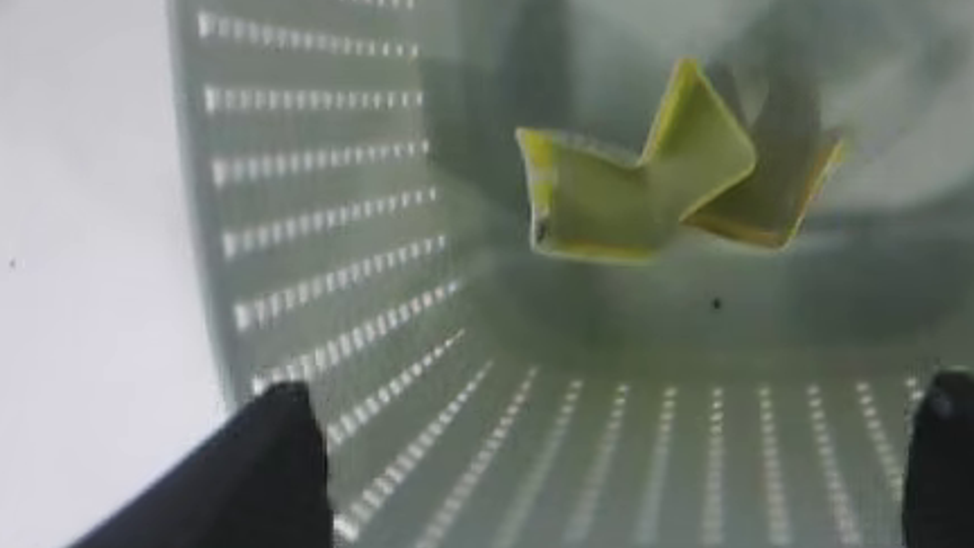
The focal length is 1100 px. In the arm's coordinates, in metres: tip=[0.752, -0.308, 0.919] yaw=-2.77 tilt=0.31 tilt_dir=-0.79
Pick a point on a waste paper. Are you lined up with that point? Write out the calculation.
Waste paper: pixel (661, 174)
Where the gripper would land: (660, 248)
Error right in the image ≈ 0.000 m
Error up in the image ≈ 0.015 m
Image right, in the arm's axes = (cos(yaw), sin(yaw)) = (cos(-2.77), sin(-2.77)) = (-0.932, -0.363)
Image up, in the arm's axes = (-sin(yaw), cos(yaw)) = (0.363, -0.932)
Move = error right · image right + error up · image up = 0.000 · (-0.932, -0.363) + 0.015 · (0.363, -0.932) = (0.005, -0.014) m
Target = tip + move = (0.752, -0.308) + (0.005, -0.014) = (0.757, -0.322) m
Distance to move = √(0.005² + (-0.014)²) = 0.015 m
Lined up (within 0.02 m)? 0.015 < 0.02, so yes
